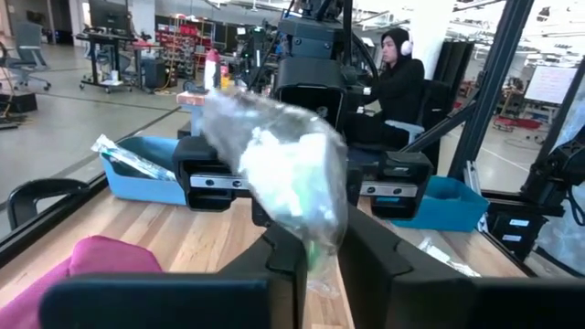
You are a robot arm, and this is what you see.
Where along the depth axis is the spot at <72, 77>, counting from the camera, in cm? About 505 cm.
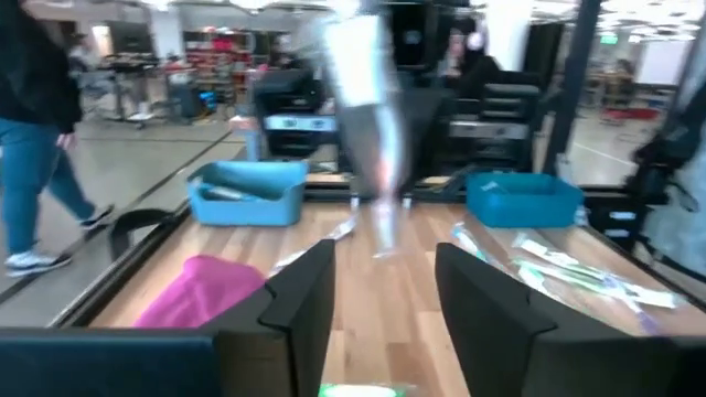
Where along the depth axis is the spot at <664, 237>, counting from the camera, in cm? About 205 cm.
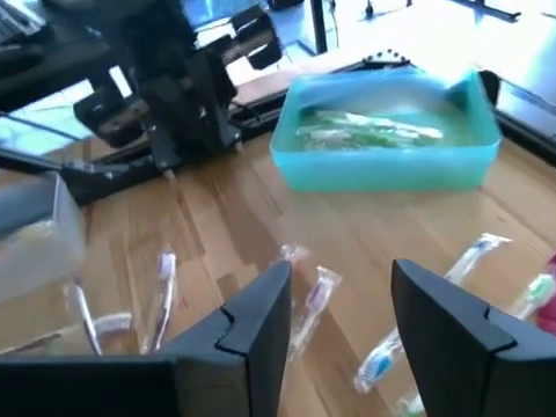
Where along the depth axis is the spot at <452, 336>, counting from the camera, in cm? About 7 cm.
